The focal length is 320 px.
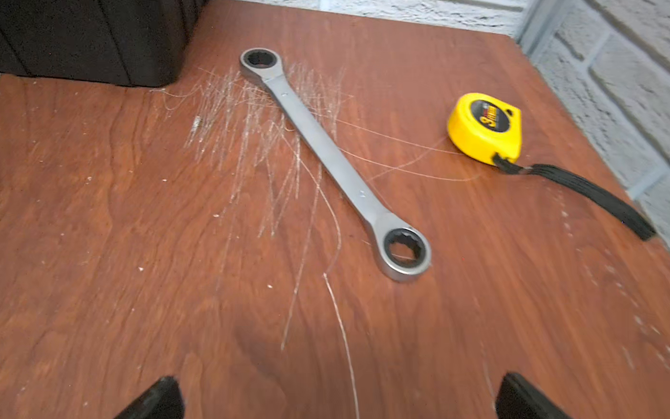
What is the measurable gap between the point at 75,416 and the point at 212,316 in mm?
59

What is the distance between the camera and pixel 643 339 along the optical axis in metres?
0.187

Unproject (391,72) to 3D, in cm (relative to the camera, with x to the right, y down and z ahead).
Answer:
(5.6, -12.7, 31.9)

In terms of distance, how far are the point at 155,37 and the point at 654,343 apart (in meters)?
0.369

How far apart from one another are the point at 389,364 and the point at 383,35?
1.086 feet

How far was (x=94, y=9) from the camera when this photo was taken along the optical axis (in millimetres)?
207

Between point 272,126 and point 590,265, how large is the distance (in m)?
0.241

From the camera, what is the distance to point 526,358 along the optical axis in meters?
0.169

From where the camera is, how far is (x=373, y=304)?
0.173 m

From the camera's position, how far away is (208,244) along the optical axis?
0.591 ft

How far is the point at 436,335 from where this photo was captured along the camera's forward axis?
169mm

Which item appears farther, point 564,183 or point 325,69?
point 325,69

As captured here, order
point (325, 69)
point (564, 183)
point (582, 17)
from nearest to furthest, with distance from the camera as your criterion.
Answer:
point (564, 183)
point (325, 69)
point (582, 17)

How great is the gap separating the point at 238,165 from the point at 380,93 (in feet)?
0.481

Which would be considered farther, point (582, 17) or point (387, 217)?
point (582, 17)

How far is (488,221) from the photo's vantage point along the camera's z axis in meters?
0.221

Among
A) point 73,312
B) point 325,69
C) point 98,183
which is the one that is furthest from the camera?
point 325,69

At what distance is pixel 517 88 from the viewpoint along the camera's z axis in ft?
1.127

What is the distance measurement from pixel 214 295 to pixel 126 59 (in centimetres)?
17.7

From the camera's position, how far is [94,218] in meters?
0.181

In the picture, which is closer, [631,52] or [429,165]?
[429,165]

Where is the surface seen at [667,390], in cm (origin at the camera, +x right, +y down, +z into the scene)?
(18.5, 9.3, 17.2)

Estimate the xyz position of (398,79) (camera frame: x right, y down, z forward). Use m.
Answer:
(0.062, -0.118, 0.312)
